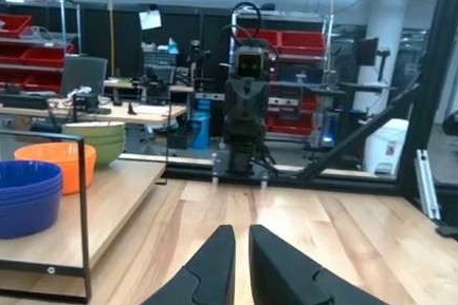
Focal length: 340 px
Relative to my fingers, the blue bowl at (15, 221) is on my left.
To be level with the blue bowl at (15, 221), the gripper must still advance 25.5 cm.
